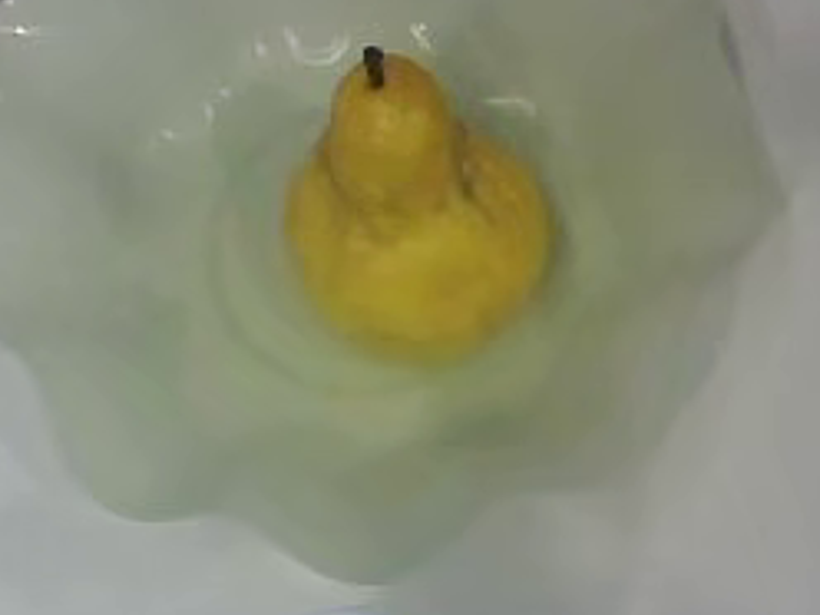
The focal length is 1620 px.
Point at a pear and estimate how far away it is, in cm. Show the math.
Pixel: (414, 216)
Edge pixels: (322, 142), (510, 323)
Size in the image = sqrt((510 - 322)^2 + (323 - 142)^2) = 261 px
Actual size ≈ 7.3 cm
Depth = focal length * actual size / size in the image = 1620 * 7.3 / 261 = 45.3 cm
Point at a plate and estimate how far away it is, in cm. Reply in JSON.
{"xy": [110, 342], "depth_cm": 45.7}
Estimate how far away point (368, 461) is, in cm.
46.5
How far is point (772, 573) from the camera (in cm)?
45.2
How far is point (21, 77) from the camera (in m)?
0.458
